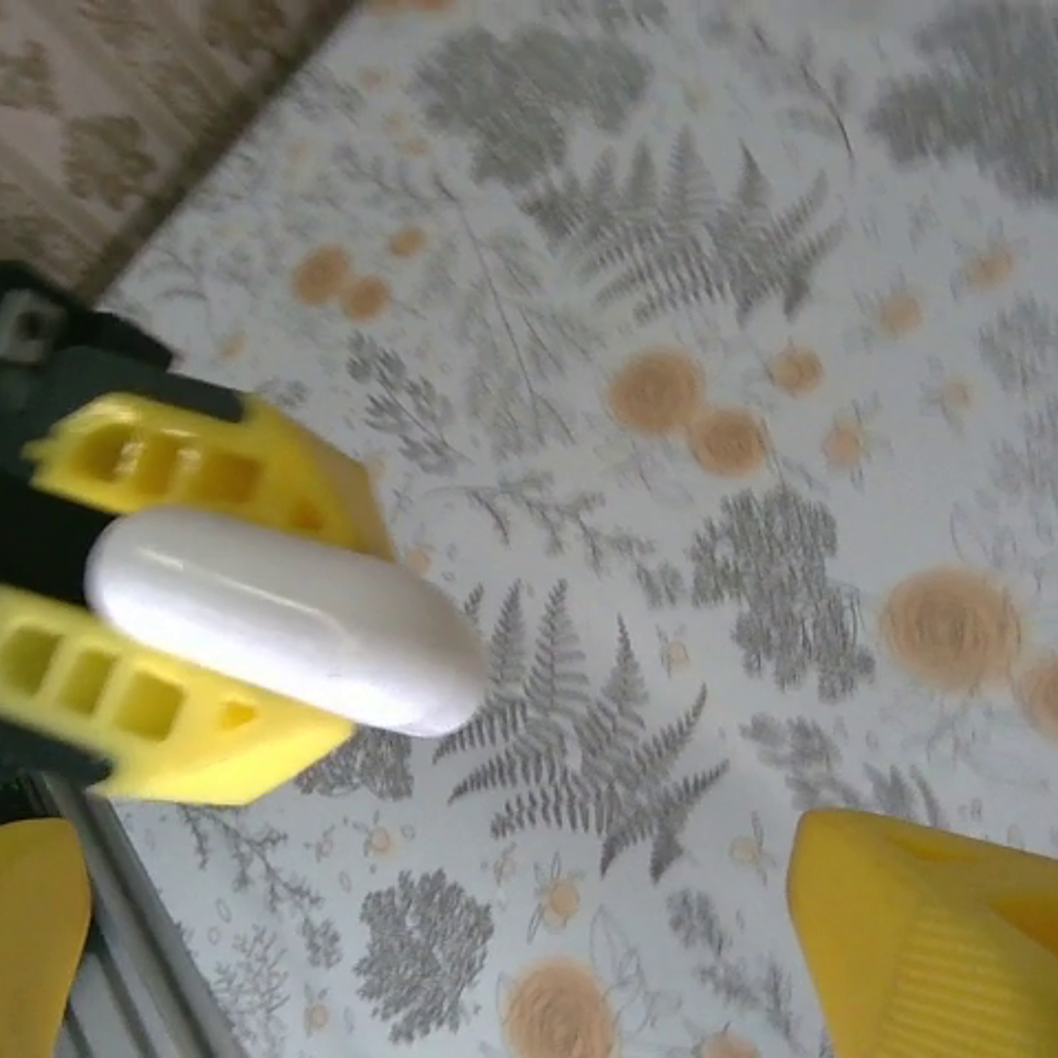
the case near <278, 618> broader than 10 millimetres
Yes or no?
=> yes
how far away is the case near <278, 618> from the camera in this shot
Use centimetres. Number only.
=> 11.9
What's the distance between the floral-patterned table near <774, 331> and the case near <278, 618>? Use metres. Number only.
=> 0.307
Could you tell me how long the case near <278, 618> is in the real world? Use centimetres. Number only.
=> 6.0
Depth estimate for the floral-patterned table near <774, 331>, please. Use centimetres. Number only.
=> 35.9
